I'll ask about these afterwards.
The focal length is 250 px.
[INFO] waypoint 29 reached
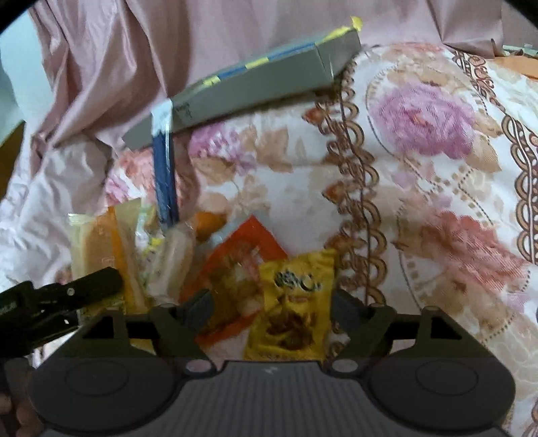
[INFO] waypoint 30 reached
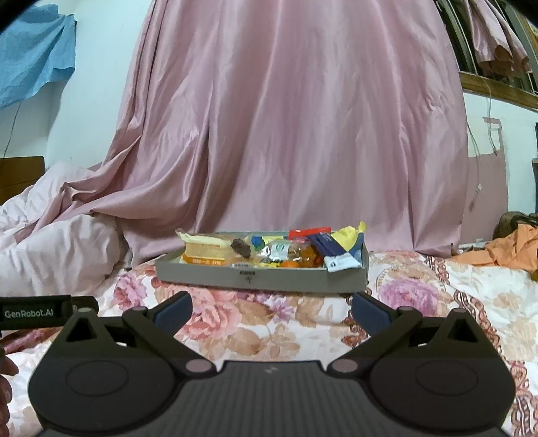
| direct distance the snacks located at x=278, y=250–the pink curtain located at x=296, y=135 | 0.38 meters. |
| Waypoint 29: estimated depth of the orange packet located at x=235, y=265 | 0.23 meters. |
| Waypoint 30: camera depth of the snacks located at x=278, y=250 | 0.37 meters. |
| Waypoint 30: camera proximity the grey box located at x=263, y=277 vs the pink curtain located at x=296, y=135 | The grey box. |
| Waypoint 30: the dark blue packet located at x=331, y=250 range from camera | 0.36 meters. |
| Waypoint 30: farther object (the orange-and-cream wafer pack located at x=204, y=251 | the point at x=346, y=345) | The orange-and-cream wafer pack located at x=204, y=251. |
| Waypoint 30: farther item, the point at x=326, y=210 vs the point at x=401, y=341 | The point at x=326, y=210. |
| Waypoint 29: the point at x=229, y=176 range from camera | 0.29 meters. |
